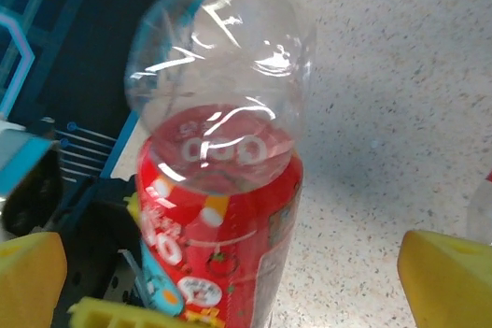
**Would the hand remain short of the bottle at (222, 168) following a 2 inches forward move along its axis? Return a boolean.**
False

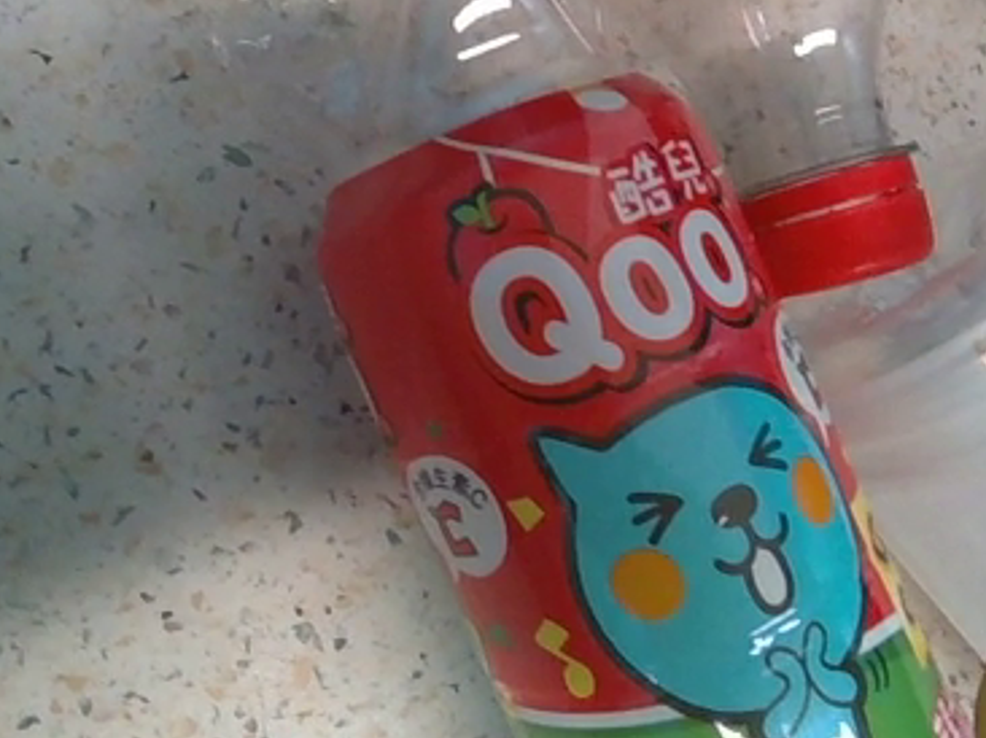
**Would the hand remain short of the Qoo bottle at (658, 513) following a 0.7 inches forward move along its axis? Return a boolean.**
True

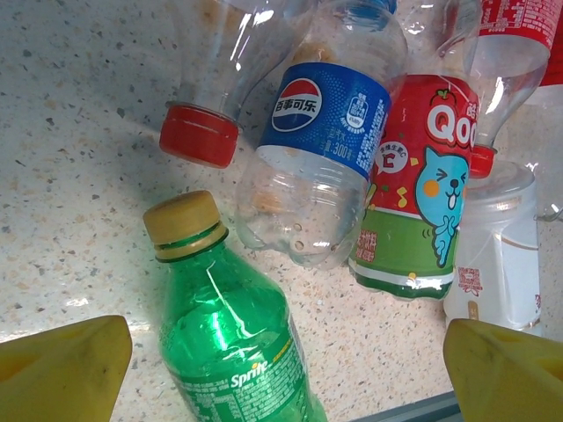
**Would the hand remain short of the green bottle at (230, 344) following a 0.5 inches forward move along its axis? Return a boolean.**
True

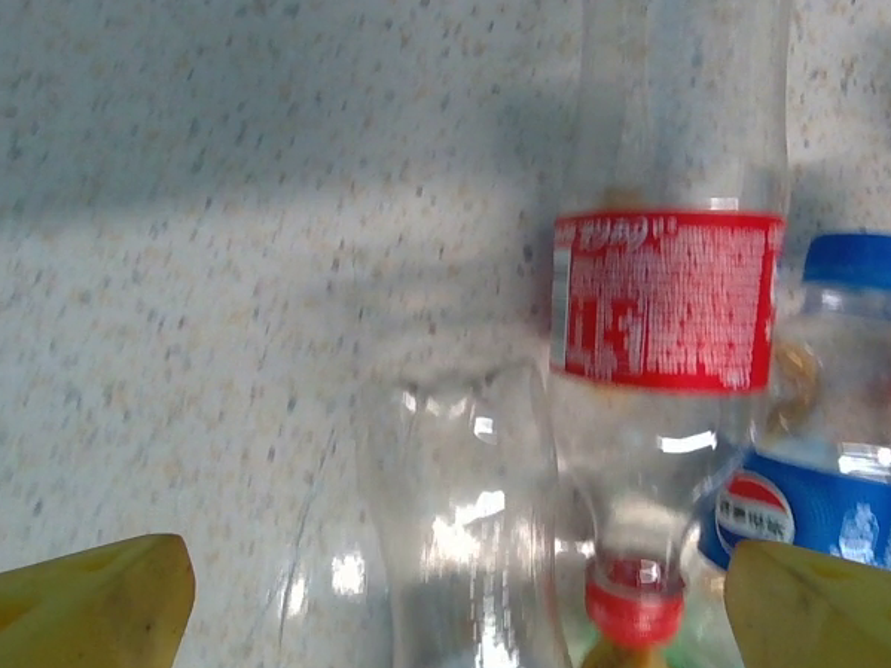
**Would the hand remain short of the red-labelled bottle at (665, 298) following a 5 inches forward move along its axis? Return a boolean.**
False

